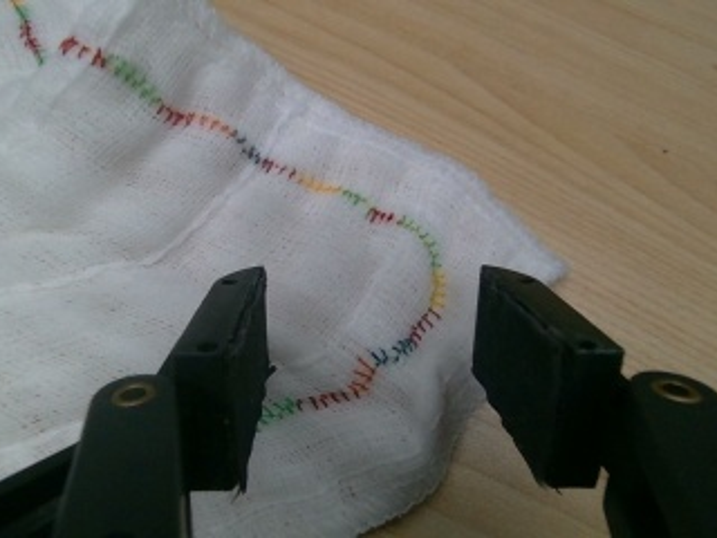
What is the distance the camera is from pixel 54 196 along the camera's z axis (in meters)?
0.125

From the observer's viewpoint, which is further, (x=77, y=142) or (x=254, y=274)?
(x=77, y=142)

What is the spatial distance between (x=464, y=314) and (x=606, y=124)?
9.5 cm

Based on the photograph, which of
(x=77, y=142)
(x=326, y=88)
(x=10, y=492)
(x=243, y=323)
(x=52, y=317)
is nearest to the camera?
(x=10, y=492)

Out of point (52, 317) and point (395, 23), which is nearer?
point (52, 317)

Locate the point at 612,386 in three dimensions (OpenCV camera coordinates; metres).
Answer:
(0.035, 0.016, 0.069)

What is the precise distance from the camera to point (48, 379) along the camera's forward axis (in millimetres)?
107

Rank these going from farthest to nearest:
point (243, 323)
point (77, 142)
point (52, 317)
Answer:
point (77, 142)
point (52, 317)
point (243, 323)

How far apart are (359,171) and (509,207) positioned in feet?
0.149

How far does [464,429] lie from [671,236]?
0.294 feet

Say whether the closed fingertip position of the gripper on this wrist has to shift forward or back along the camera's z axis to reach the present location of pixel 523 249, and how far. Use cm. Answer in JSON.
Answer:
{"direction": "forward", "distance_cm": 2.4}

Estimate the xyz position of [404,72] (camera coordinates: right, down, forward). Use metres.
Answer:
(0.015, -0.065, 0.163)

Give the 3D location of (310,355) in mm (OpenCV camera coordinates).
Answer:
(-12, 20, 114)

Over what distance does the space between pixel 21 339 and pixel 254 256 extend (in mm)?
58

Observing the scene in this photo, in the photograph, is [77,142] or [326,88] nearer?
[77,142]

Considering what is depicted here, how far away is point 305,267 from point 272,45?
8.1 centimetres

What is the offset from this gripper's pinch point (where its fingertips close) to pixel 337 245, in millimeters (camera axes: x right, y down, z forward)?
(-8, -13, 19)

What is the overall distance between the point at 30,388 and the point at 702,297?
177 mm

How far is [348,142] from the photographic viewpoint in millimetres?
147

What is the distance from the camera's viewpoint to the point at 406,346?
12.2cm

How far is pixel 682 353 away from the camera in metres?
0.135

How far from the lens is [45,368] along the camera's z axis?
107mm

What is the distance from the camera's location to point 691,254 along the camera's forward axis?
0.149 m

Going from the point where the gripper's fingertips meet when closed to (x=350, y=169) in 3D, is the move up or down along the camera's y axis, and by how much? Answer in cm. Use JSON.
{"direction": "up", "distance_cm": 3.6}

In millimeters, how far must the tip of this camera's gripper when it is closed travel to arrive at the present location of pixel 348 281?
17

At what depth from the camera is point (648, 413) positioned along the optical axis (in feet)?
0.206

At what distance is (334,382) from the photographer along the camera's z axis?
116 mm
